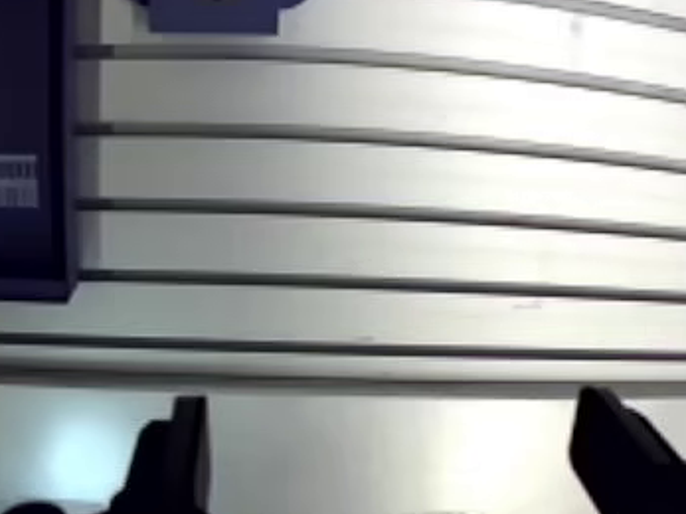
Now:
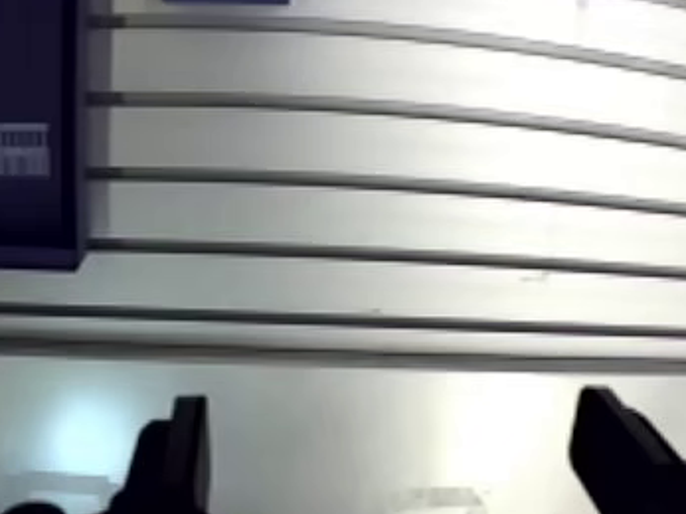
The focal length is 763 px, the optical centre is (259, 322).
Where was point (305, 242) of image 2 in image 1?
[297, 271]
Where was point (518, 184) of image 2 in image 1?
[512, 211]
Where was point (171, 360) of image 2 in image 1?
[164, 388]
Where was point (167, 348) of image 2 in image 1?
[160, 377]
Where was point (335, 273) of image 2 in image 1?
[327, 302]
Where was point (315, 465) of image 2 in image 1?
[309, 491]
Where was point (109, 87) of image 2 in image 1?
[98, 117]
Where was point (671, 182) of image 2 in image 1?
[666, 206]
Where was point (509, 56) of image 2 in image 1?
[502, 82]
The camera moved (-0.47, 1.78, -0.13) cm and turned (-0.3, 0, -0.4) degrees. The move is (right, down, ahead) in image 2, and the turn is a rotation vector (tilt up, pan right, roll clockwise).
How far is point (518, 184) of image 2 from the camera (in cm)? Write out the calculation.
Same point in image 1: (512, 211)
Lens distortion: too large to triangulate
Estimated depth ≈ 48.7 cm
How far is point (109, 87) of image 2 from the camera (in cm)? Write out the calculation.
Same point in image 1: (98, 117)
Lens distortion: too large to triangulate
Estimated depth ≈ 46.0 cm
